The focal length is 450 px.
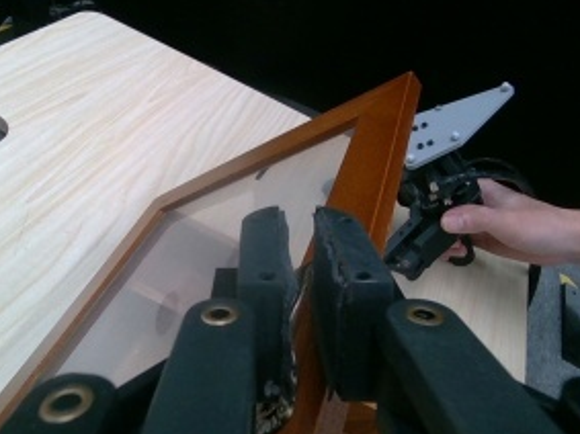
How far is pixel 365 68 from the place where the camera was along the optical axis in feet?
2.477

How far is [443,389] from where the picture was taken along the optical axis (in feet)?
0.191

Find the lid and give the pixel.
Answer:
(378,146)

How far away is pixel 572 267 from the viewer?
1.671m

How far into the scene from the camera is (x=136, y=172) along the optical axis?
0.398 m

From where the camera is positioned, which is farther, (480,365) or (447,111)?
(447,111)

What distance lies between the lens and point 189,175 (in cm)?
41.8

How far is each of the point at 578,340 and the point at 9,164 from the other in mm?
1614

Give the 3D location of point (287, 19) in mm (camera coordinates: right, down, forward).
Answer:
(-5, -344, 773)

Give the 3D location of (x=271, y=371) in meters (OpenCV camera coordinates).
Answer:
(-0.003, 0.028, 0.081)

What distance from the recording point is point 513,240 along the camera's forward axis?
362 millimetres

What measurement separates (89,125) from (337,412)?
406mm

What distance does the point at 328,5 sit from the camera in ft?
2.388

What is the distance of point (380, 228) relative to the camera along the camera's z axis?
0.429 ft

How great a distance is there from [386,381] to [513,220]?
320 millimetres

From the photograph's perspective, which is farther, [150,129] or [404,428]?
[150,129]

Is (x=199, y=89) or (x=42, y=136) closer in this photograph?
(x=42, y=136)

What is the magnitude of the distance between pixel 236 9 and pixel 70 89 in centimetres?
46.4
